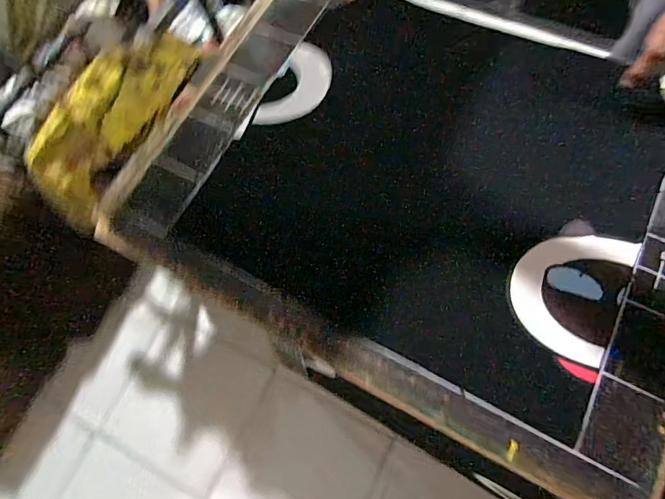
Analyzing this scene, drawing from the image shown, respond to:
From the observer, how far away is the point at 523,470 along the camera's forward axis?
1.540 feet

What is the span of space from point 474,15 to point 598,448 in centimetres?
166.2

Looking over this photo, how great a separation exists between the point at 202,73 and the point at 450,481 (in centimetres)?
122.7

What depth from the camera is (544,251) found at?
55.6 centimetres

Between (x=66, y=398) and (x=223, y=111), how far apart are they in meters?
1.089

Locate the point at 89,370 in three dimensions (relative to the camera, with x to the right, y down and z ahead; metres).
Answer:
(-0.763, 0.380, 1.311)

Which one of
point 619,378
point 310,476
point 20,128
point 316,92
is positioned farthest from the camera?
point 310,476

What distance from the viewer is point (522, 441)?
0.481 metres

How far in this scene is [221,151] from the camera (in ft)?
2.167

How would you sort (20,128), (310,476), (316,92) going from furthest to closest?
(310,476) → (20,128) → (316,92)

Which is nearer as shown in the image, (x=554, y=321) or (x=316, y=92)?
(x=554, y=321)

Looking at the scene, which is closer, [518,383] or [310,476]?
[518,383]

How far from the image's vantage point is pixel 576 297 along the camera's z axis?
53.5 centimetres

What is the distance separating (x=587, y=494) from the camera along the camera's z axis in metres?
0.455

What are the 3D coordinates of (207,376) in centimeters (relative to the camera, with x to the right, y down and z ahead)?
(-39.2, 39.8, 130.5)

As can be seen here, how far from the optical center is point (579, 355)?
1.670 ft

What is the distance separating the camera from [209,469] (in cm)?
119.9

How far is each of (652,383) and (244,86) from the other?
707mm

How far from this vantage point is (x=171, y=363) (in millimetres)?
1318

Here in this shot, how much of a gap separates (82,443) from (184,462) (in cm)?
31.3

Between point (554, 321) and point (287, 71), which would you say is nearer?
point (554, 321)

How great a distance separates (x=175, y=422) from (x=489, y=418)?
105.9 cm

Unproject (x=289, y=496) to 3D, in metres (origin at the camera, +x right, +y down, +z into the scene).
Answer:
(-0.122, 0.703, 1.186)
